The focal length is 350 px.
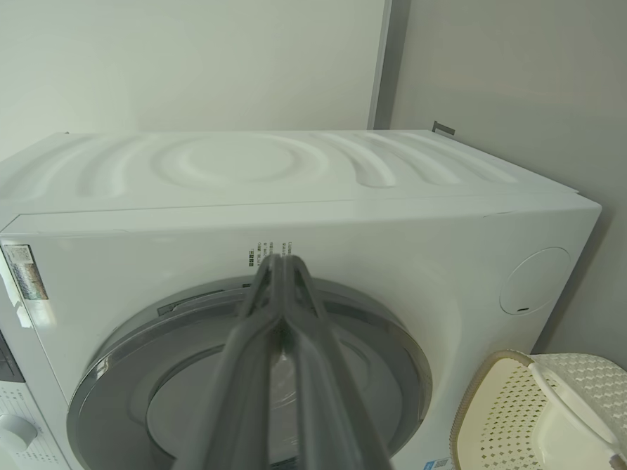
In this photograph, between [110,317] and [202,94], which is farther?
[202,94]

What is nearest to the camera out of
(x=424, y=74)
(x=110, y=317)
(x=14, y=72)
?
(x=110, y=317)

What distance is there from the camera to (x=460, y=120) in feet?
2.441

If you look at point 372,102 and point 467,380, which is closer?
point 467,380

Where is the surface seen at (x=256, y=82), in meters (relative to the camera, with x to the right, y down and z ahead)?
(-0.137, -0.361, 0.802)

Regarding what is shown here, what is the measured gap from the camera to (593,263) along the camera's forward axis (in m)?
0.484

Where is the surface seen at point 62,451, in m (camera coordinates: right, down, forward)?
(-0.321, 0.281, 0.399)

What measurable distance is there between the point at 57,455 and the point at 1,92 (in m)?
0.734

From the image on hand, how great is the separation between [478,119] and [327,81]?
35.0 centimetres

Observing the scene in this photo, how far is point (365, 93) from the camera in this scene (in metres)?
0.878

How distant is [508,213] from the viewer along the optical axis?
0.389 m

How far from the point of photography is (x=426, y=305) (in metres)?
0.417

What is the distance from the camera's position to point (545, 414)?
0.514 meters

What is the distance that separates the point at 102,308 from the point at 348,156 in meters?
0.384

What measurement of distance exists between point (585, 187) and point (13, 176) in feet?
2.373

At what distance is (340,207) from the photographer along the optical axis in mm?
369

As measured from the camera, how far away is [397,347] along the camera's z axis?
1.290ft

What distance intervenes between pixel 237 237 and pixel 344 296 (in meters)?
0.126

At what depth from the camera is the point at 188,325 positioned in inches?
12.18

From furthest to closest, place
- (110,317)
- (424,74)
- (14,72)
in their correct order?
1. (424,74)
2. (14,72)
3. (110,317)

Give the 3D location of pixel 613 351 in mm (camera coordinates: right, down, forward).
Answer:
(368, 143, 459)

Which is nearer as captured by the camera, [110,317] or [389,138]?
[110,317]

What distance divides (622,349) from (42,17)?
109.5 centimetres
